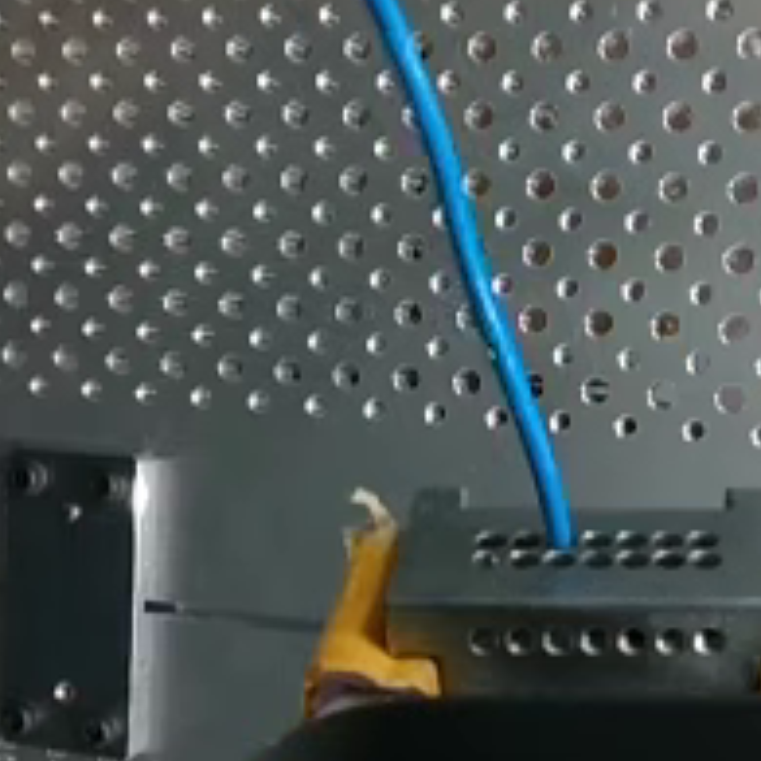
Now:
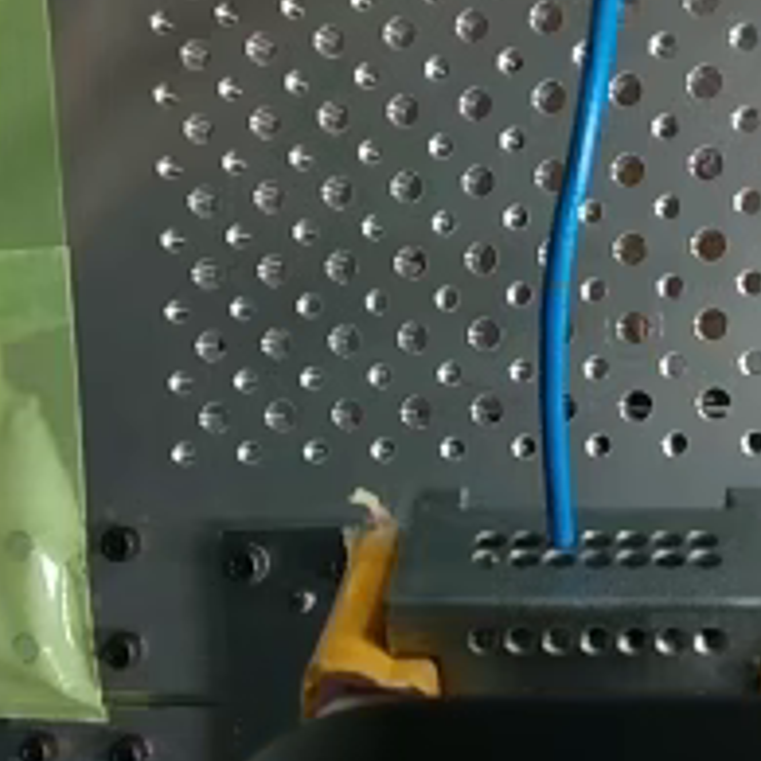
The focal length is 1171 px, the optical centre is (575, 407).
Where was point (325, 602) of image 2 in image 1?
[89, 514]
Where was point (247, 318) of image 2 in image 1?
[48, 273]
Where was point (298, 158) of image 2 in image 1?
[97, 144]
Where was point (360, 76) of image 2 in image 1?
[151, 81]
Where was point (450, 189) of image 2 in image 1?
[214, 182]
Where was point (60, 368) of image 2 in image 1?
out of view
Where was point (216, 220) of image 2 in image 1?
[28, 190]
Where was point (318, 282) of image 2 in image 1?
[104, 249]
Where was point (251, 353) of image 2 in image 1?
[48, 303]
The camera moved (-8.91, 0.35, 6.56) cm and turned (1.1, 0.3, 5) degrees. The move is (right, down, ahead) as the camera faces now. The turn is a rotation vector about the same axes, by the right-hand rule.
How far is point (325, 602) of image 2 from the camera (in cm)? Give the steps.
In image 1: (89, 514)
Lens distortion: small
With the camera's turn undone = (89, 514) rotated by (-1.1, -0.3, -5) degrees = (93, 579)
Disparity in x = 93 − 325 = -232 px
Pixels from centre = 93 − 575 = -482 px
Depth = (focal length × move right − pixels from centre × move ahead) / disparity = (1171 × (-8.91) − (-482) × 6.56) / (-232) = (-10433.61 − (-3161.92)) / (-232) = -7271.69 / (-232) = 31.3 cm
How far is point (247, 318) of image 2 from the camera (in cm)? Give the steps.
In image 1: (48, 273)
Lens distortion: small
With the camera's turn undone = (48, 273) rotated by (-1.1, -0.3, -5) degrees = (33, 342)
Disparity in x = 33 − 247 = -214 px
Pixels from centre = 33 − 575 = -542 px
Depth = (focal length × move right − pixels from centre × move ahead) / disparity = (1171 × (-8.91) − (-542) × 6.56) / (-214) = (-10433.61 − (-3555.52)) / (-214) = -6878.09 / (-214) = 32.1 cm
